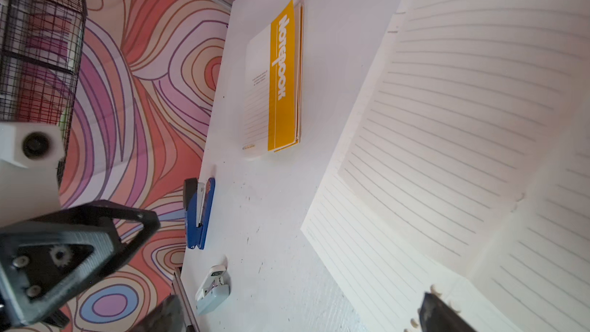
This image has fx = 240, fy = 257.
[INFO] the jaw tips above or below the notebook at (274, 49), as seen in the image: below
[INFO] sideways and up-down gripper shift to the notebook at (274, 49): left by 5.1 centimetres and up by 7.2 centimetres
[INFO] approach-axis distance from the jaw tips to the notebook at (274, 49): 36.3 centimetres
